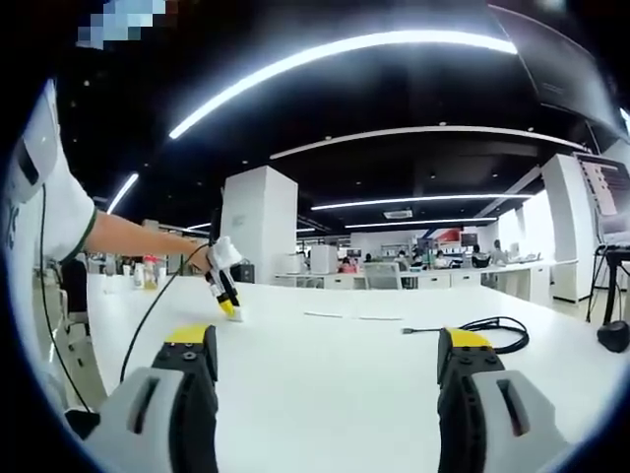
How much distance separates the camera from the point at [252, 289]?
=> 116.0 cm.
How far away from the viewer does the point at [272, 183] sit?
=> 351.2 cm.
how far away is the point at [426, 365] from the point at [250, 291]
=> 100.2 cm.
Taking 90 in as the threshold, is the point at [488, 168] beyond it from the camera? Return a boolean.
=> True
